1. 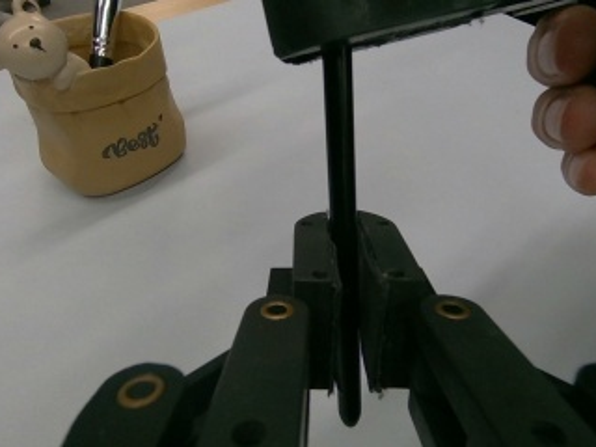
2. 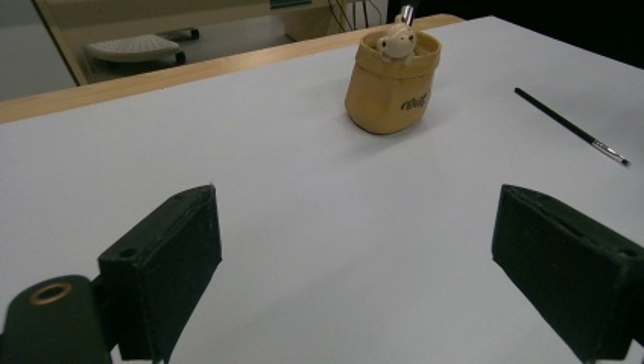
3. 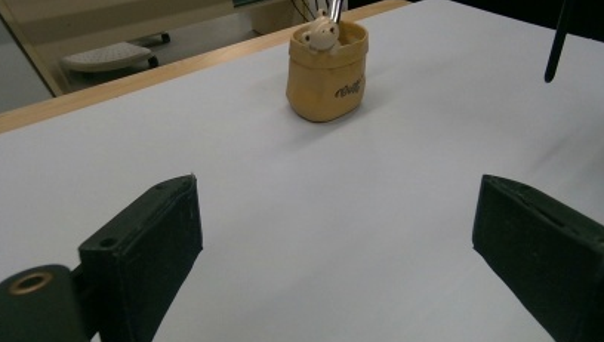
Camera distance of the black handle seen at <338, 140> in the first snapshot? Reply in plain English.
The camera's distance to the black handle seen at <338, 140> in the first snapshot comes out to 8 centimetres.
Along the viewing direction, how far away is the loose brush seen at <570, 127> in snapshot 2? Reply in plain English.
The camera depth at the loose brush seen at <570, 127> in snapshot 2 is 35 centimetres.
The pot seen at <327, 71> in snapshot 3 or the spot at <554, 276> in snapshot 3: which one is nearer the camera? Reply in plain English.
Of the pot seen at <327, 71> in snapshot 3 and the spot at <554, 276> in snapshot 3, the one in front from the camera's view is the spot at <554, 276> in snapshot 3.
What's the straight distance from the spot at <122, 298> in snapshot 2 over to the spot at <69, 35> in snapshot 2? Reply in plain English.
The distance separating the spot at <122, 298> in snapshot 2 and the spot at <69, 35> in snapshot 2 is roughly 146 centimetres.
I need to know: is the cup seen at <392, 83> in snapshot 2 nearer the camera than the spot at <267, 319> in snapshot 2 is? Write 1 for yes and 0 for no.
0
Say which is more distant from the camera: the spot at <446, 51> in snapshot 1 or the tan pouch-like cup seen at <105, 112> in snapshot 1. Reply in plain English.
Between the spot at <446, 51> in snapshot 1 and the tan pouch-like cup seen at <105, 112> in snapshot 1, the more distant from the lens is the spot at <446, 51> in snapshot 1.
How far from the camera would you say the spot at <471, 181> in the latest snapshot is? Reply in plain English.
The estimated depth of the spot at <471, 181> in the latest snapshot from the camera is 27 centimetres.
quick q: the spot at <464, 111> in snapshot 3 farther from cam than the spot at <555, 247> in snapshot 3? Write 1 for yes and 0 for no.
1
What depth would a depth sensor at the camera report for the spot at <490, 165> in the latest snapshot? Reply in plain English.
The depth of the spot at <490, 165> in the latest snapshot is 28 centimetres.
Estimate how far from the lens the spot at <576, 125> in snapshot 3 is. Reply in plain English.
Measured from the camera, the spot at <576, 125> in snapshot 3 is 32 centimetres away.
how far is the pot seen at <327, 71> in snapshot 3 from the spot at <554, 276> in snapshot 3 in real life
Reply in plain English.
Measured in 3D, the distance from the spot at <554, 276> in snapshot 3 to the pot seen at <327, 71> in snapshot 3 is 26 centimetres.
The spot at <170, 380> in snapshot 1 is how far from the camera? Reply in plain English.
The image puts the spot at <170, 380> in snapshot 1 at a depth of 6 centimetres.
